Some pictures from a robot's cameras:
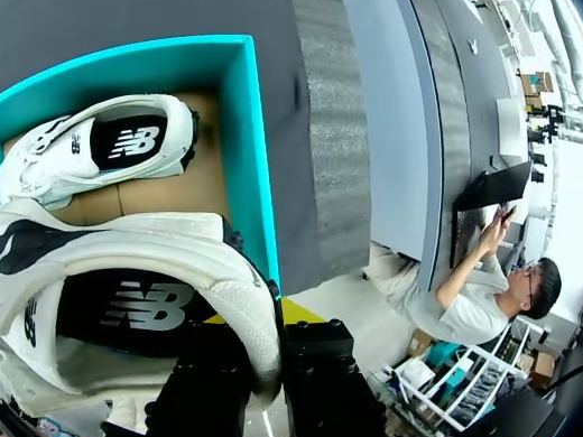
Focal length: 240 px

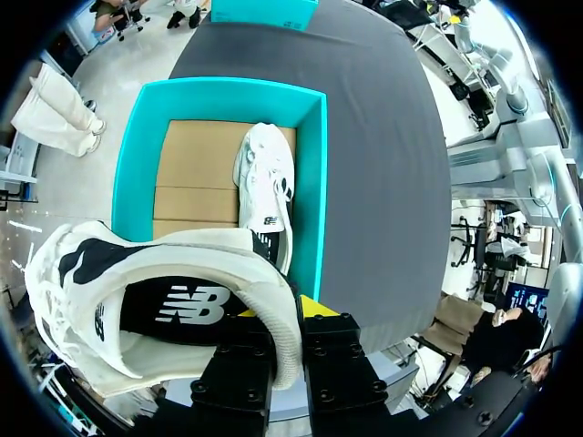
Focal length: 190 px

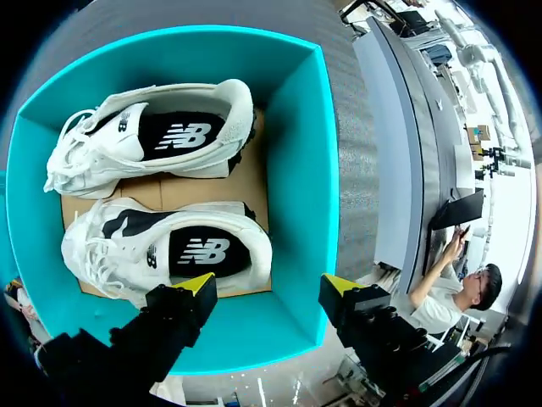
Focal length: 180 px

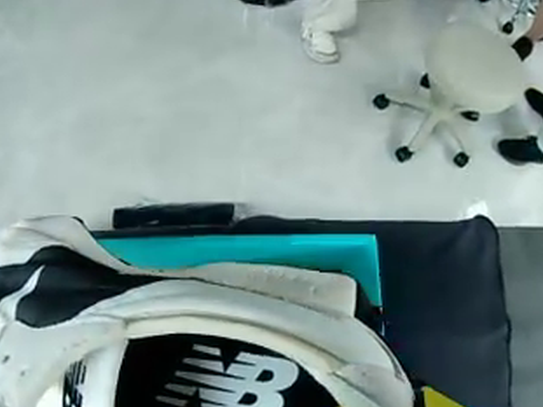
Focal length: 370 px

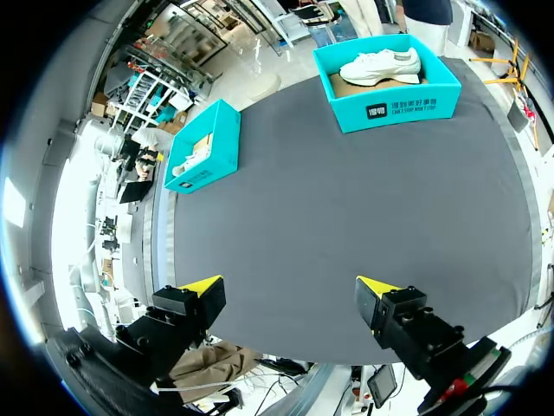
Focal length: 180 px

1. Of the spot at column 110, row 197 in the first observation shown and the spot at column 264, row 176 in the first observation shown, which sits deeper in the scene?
The spot at column 110, row 197 in the first observation shown.
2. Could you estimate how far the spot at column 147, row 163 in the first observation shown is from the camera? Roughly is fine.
Approximately 18 cm.
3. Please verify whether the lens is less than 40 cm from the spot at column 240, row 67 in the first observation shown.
Yes.
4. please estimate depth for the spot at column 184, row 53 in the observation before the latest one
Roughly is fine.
Approximately 146 cm.
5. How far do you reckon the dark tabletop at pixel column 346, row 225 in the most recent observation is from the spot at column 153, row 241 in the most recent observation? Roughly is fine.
Approximately 128 cm.
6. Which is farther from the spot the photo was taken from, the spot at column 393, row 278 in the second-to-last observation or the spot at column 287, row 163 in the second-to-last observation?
The spot at column 287, row 163 in the second-to-last observation.
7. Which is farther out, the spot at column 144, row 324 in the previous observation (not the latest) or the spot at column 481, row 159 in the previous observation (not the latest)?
The spot at column 481, row 159 in the previous observation (not the latest).
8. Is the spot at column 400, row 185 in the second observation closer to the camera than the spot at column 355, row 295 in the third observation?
No.
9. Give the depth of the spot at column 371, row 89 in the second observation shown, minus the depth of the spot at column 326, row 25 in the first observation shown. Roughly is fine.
13 cm.
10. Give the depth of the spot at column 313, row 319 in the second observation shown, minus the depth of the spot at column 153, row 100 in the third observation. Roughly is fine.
-3 cm.
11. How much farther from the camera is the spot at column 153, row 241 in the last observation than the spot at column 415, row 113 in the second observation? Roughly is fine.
53 cm.
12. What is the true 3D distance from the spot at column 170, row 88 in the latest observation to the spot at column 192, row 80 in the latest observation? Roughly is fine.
Approximately 44 cm.
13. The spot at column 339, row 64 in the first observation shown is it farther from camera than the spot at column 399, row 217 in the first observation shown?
No.
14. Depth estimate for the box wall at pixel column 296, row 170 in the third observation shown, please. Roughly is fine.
Approximately 17 cm.
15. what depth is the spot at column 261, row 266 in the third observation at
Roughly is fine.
Approximately 13 cm.
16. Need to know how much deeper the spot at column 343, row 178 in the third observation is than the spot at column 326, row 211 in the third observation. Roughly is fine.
Approximately 17 cm.
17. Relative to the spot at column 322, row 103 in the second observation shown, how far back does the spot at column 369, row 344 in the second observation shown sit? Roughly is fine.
Approximately 22 cm.
